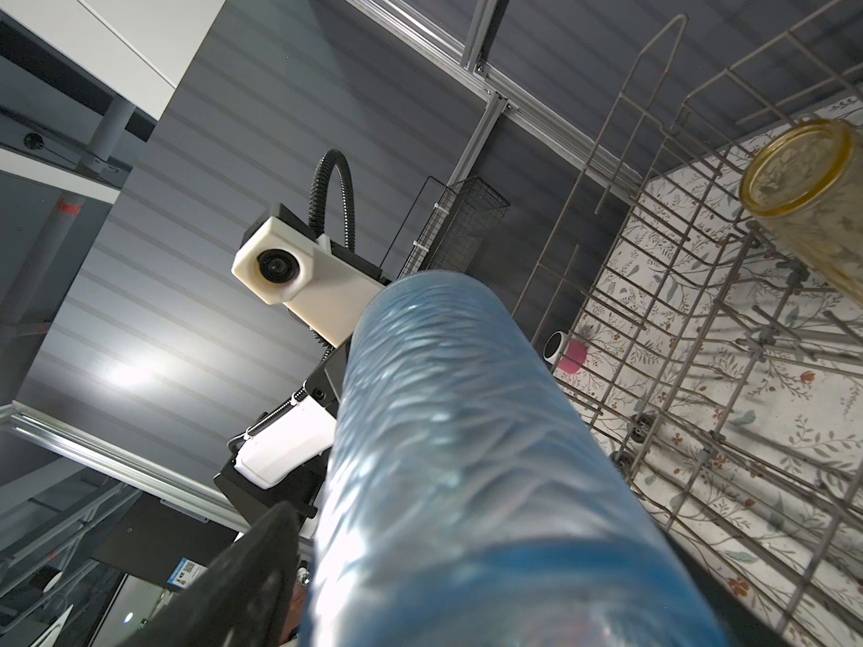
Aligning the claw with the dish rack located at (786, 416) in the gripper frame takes 31 centimeters to the right and 14 centimeters down.
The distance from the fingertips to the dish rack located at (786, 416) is 40 centimeters.
